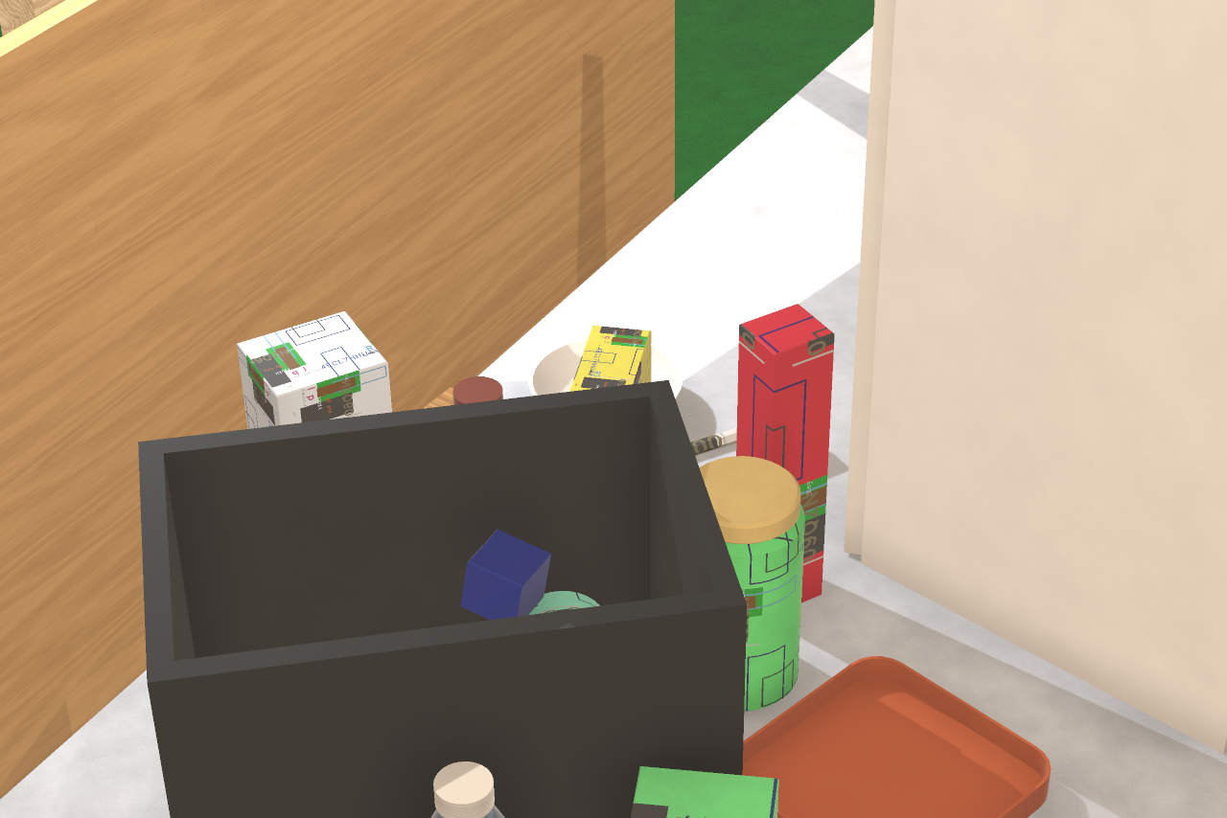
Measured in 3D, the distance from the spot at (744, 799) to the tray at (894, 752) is 0.22 m.
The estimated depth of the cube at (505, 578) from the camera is 1.34 m.
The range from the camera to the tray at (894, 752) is 1.43 m.
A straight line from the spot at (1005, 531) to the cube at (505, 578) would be 0.33 m long.
